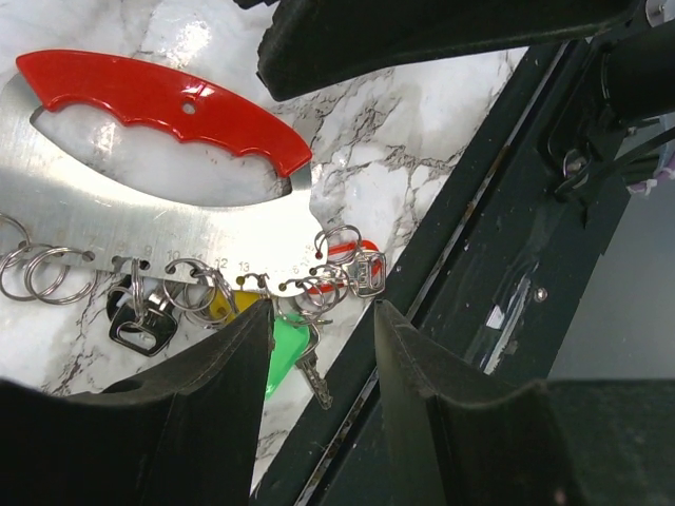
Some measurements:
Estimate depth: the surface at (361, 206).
22.5 cm

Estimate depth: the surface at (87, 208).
16.3 cm

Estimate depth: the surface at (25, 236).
15.3 cm

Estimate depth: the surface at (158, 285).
17.7 cm

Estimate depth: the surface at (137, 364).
17.3 cm

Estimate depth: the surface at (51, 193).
15.7 cm

